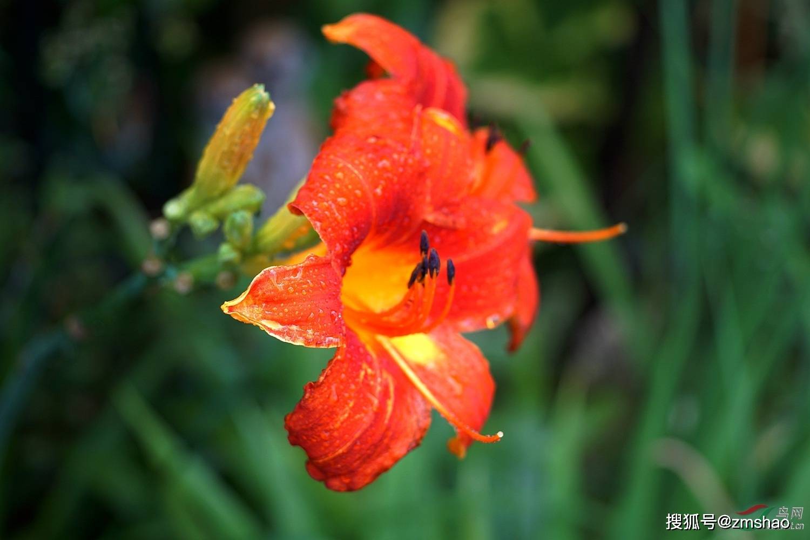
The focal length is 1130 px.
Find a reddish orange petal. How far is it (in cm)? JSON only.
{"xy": [357, 418], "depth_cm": 25.9}
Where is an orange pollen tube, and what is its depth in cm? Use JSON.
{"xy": [433, 397], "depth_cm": 27.4}
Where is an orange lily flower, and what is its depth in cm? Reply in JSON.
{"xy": [401, 264], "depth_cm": 30.1}
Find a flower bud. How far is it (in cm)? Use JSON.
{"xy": [225, 152], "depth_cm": 27.8}
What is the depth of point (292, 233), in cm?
27.4
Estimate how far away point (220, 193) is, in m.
0.286
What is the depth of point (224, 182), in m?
0.284
